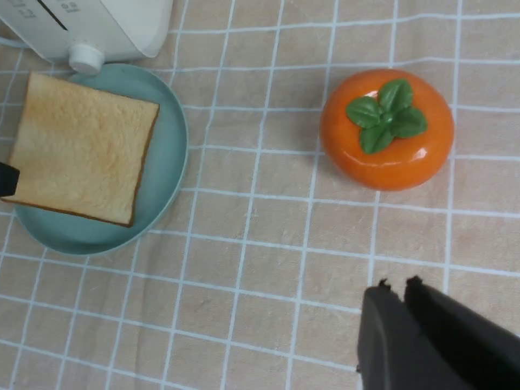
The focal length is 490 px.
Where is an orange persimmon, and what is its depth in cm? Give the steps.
Pixel: (390, 152)
Edge pixels: (332, 92), (442, 165)
Apparent size = sqrt((442 - 332)^2 + (165 - 92)^2) = 132 px
Real size ≈ 8.9 cm
Depth = focal length * real size / apparent size = 490 * 8.9 / 132 = 33.0 cm
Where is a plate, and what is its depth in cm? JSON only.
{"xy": [72, 234], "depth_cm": 46.2}
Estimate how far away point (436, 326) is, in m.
0.09
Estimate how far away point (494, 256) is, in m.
0.34
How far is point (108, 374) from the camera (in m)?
0.42
